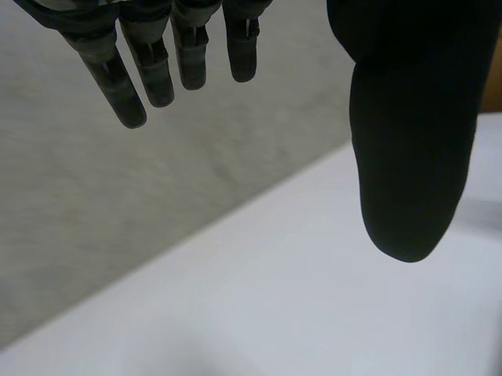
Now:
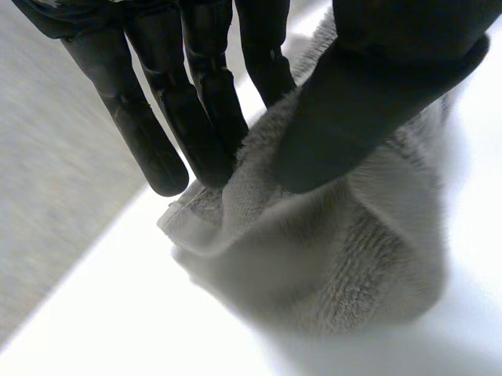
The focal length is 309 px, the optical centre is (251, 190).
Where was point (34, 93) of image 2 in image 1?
[161, 118]
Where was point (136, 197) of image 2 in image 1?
[200, 232]
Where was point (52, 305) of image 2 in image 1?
[101, 308]
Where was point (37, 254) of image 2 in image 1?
[103, 253]
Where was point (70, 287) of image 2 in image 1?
[123, 297]
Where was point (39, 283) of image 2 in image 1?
[93, 280]
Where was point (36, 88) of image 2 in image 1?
[165, 114]
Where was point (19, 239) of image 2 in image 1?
[95, 235]
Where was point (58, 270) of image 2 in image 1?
[112, 274]
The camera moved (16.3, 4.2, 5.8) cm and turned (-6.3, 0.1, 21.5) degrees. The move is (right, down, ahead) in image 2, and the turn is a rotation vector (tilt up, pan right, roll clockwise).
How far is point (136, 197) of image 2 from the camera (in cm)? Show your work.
In image 1: (200, 232)
Lens distortion: small
With the camera's turn undone = (200, 232) rotated by (6.3, -0.1, -21.5) degrees = (213, 214)
Parallax in x = 213 - 136 = 77 px
Pixels from centre = 213 - 251 = -38 px
Depth = (focal length * move right - pixels from centre * move ahead) / parallax = (309 * 16.3 - (-38) * 5.8) / 77 = (5036.7 - (-220.4)) / 77 = 5257.1 / 77 = 68.3 cm
